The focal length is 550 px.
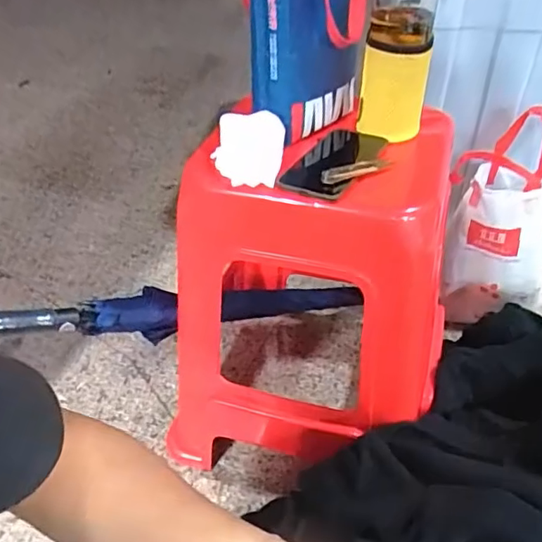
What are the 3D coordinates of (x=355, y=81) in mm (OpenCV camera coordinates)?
(107, -239, 715)

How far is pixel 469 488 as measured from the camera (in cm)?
61.8

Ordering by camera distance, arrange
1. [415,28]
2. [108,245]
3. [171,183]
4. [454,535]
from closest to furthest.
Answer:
[454,535]
[415,28]
[108,245]
[171,183]

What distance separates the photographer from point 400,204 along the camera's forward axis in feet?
1.940

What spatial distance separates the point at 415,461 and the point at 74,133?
1531 millimetres

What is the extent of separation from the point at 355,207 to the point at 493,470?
35.0cm

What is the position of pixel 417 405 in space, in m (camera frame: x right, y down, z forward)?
(0.202, 0.186, 0.750)

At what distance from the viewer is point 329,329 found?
3.649ft

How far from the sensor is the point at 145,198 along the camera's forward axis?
1.461 m

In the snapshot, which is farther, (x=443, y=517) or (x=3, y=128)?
(x=3, y=128)

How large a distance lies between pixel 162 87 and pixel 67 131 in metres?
0.343

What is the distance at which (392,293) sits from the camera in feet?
2.178

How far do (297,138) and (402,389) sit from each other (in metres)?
0.356

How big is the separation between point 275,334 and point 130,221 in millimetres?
531

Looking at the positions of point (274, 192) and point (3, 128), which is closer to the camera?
point (274, 192)

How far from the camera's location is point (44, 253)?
1278 millimetres

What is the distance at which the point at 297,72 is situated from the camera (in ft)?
2.248

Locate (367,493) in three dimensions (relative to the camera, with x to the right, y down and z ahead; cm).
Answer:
(11.5, 26.7, 64.3)

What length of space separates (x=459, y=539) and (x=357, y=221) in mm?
355

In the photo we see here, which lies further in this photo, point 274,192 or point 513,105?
point 513,105

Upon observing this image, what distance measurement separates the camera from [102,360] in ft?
3.469

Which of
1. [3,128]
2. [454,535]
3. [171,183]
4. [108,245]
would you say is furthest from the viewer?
[3,128]

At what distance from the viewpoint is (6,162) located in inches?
61.56
